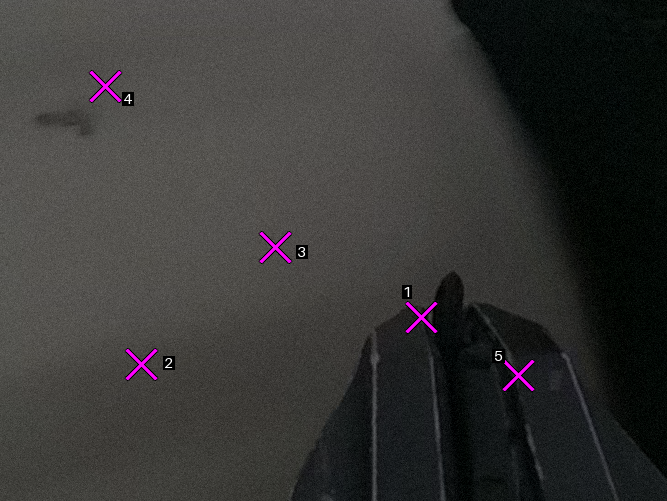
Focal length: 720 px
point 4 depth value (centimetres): 13
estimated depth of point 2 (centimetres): 10
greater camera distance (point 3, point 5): point 3
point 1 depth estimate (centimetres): 9
